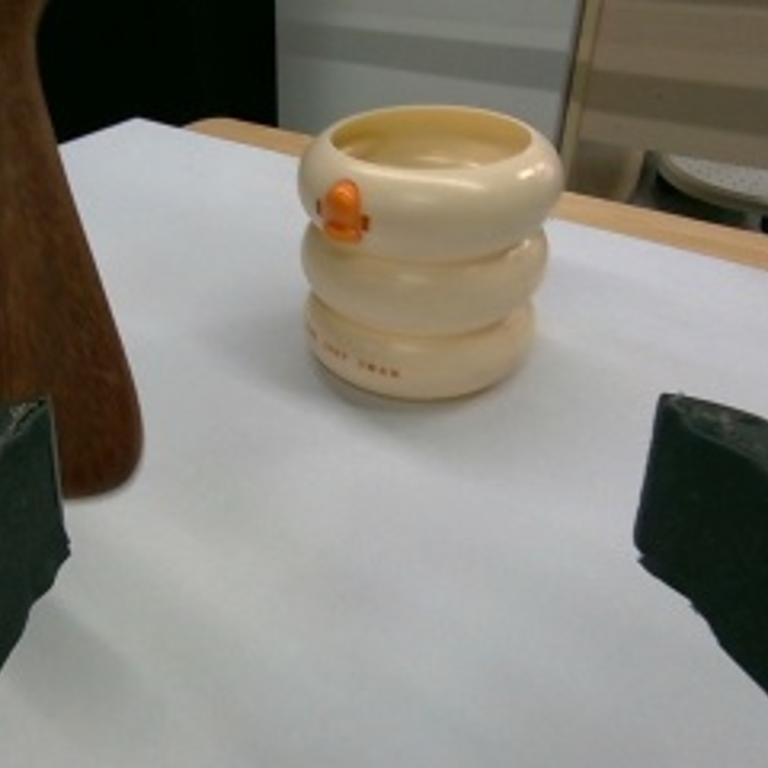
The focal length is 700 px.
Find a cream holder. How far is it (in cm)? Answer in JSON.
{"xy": [430, 184], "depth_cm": 24.1}
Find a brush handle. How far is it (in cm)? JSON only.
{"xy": [59, 356], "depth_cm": 14.7}
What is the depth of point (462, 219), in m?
0.244
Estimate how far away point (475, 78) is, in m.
1.465
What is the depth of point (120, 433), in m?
0.155
